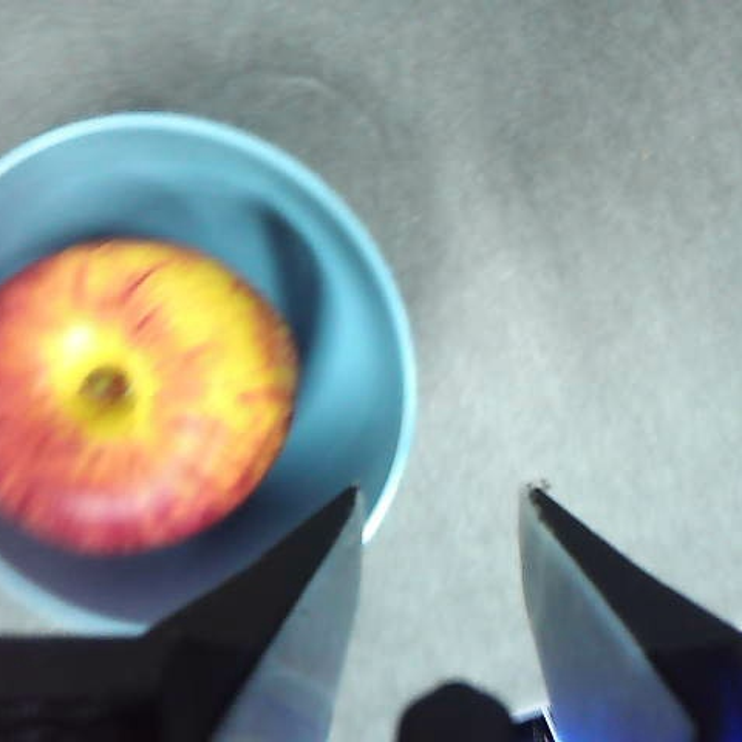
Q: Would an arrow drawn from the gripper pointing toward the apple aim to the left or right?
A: Left
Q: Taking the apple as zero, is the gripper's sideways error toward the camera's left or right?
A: Right
